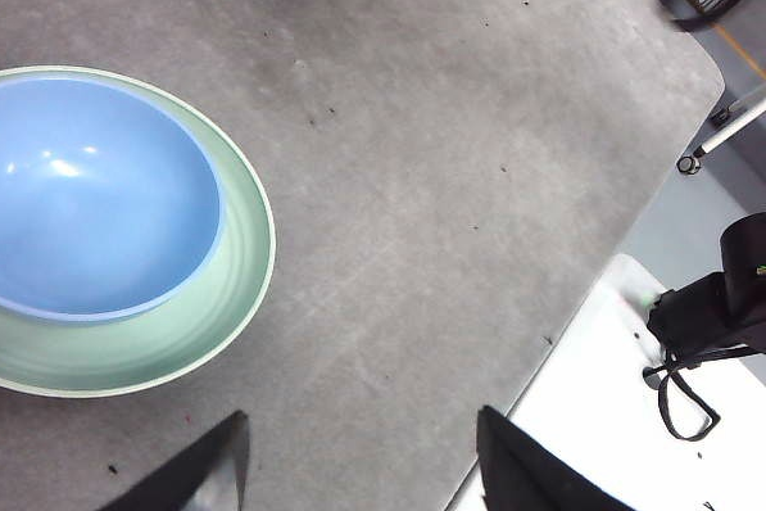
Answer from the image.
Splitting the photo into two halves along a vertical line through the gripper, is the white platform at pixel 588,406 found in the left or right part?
Right
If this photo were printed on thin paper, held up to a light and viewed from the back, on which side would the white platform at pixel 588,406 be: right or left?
Left
